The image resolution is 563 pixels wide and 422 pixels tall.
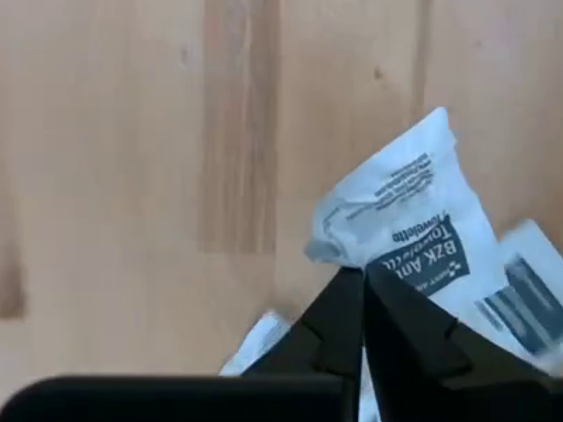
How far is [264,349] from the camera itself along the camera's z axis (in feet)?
0.534

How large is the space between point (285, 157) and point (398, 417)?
93 mm

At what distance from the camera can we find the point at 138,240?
0.530 feet

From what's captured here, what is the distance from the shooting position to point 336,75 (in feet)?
0.463

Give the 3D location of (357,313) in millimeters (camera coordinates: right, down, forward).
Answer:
(13, 17, 76)

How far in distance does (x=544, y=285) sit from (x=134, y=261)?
0.143 m

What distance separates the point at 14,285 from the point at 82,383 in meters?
0.159

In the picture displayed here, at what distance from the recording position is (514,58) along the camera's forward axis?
0.134 meters

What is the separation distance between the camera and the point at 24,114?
15.4 cm

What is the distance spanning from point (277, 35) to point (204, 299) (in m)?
0.093

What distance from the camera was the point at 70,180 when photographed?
159 millimetres

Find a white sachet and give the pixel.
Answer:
(405,223)

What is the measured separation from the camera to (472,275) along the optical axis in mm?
147

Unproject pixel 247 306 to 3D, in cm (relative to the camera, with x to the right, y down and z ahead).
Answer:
(-1.2, 3.4, 16.4)

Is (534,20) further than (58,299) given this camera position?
No

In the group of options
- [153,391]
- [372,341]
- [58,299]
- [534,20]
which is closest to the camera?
[153,391]

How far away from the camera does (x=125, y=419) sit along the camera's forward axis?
36mm

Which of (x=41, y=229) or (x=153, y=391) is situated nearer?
(x=153, y=391)
